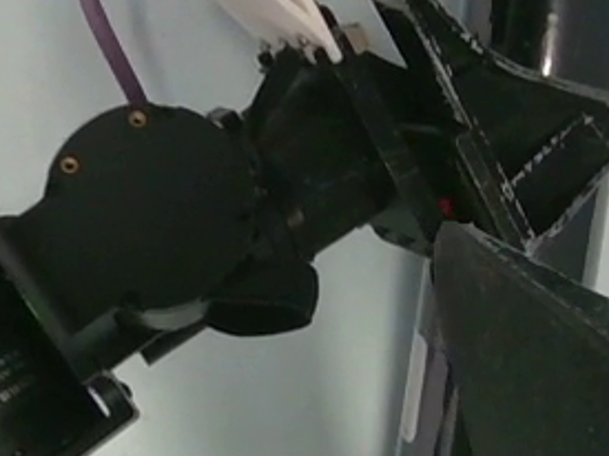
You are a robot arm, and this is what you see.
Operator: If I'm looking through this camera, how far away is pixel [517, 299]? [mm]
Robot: In camera coordinates, pixel [517, 299] has a depth of 119 mm.
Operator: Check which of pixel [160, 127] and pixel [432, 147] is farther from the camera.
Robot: Seen from the camera, of pixel [160, 127] and pixel [432, 147] the further one is pixel [432, 147].
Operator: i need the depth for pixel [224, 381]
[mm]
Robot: Measured from the camera, pixel [224, 381] is 438 mm away.
